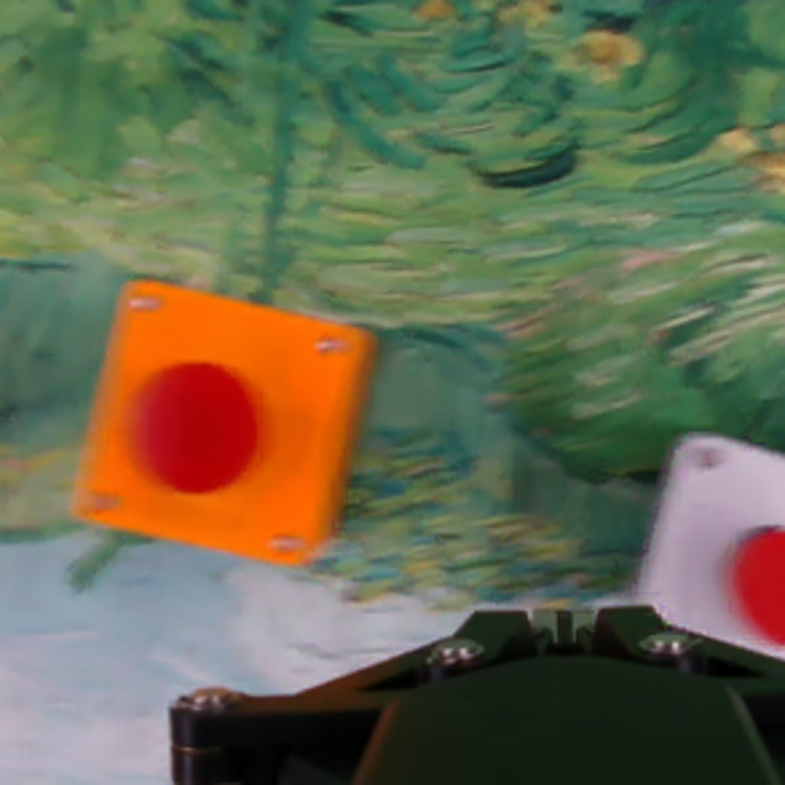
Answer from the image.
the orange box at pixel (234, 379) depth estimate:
14.4 inches
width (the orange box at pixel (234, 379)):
3.2 inches
